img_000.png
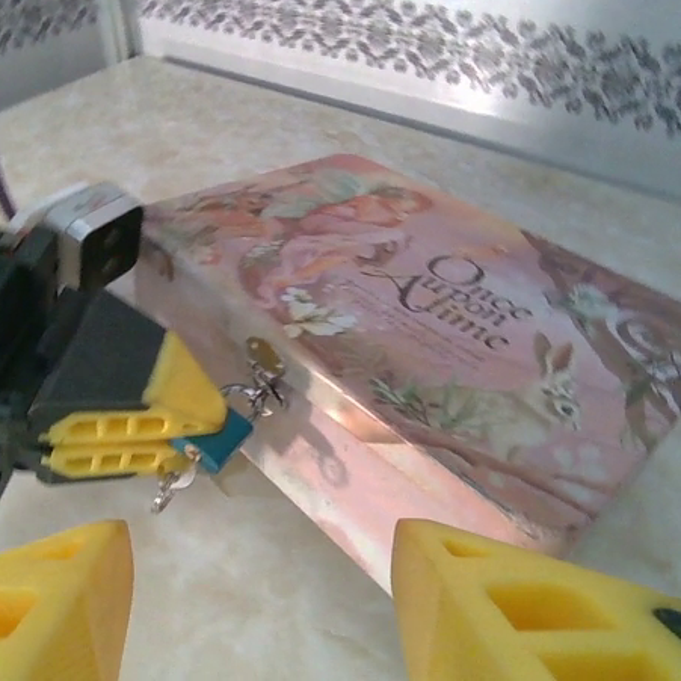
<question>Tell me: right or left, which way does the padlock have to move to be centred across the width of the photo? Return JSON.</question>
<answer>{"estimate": "right"}</answer>
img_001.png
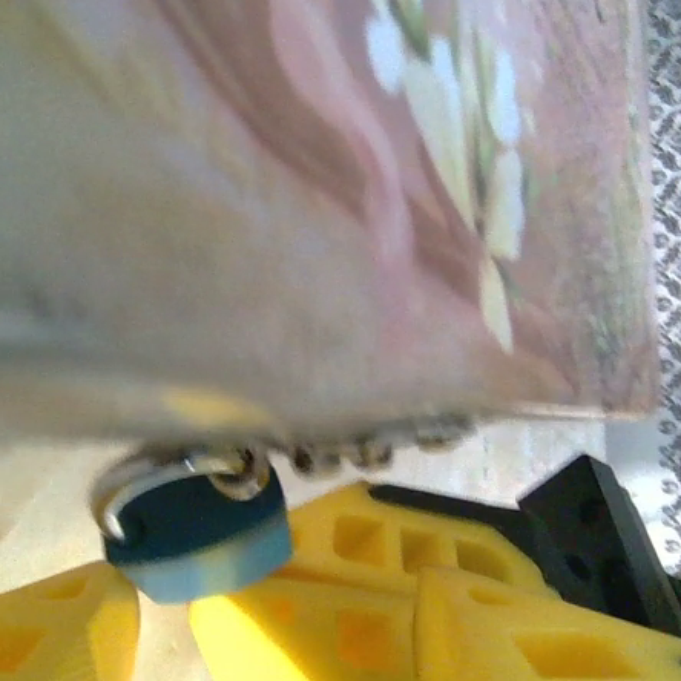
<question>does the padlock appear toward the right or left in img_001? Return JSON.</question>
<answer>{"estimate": "left"}</answer>
